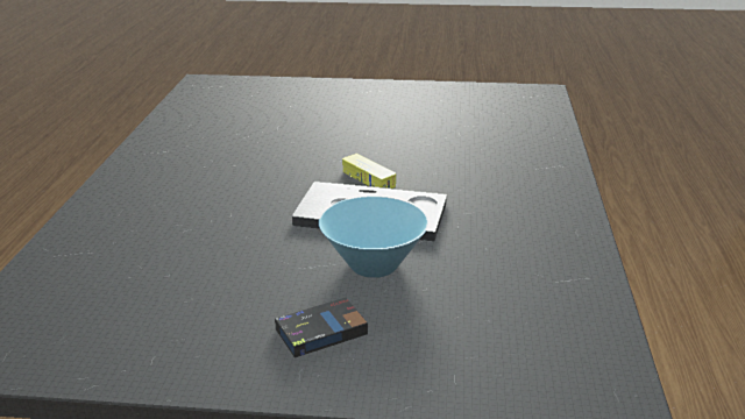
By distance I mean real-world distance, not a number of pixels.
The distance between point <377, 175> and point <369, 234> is 165 millimeters.
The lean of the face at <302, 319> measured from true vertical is 90 degrees.
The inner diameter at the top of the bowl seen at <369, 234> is 128 millimeters.
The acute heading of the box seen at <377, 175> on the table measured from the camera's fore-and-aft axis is 40 degrees.
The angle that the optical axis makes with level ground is 29 degrees.
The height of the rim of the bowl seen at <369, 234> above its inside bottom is 58 millimeters.
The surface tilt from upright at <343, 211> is 29 degrees.
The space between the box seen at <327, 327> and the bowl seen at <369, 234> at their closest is 51 millimeters.
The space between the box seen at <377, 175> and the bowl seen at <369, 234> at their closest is 133 millimeters.
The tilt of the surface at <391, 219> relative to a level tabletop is 60 degrees.
